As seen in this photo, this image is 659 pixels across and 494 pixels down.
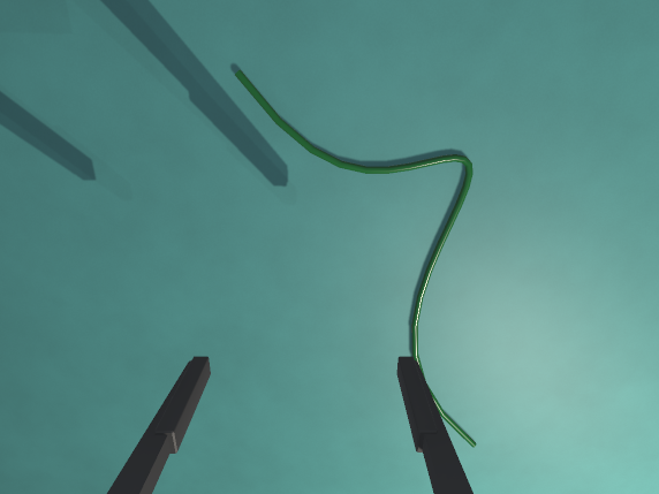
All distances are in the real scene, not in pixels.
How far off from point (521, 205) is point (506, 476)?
216 millimetres

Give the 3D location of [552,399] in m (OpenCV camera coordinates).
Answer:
(0.156, 0.107, 0.267)

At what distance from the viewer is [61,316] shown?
251 mm

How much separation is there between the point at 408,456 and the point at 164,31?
0.316 meters

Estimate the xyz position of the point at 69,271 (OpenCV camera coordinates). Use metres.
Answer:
(-0.161, 0.015, 0.239)

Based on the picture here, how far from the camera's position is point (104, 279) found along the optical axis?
0.241 m

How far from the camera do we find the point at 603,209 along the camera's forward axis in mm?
218

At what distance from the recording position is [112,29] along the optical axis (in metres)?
0.191

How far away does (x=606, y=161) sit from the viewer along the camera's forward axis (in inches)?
8.19

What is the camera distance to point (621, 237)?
8.81 inches

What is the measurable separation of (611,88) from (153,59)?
0.235m

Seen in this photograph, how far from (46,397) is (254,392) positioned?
0.148 m

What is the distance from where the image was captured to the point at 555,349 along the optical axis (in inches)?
9.94

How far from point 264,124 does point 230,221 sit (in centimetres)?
5.9

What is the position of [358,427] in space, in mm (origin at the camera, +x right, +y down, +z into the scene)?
(22, 132, 280)

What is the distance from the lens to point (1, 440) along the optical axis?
0.291m

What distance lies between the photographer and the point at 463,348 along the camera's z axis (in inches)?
9.99
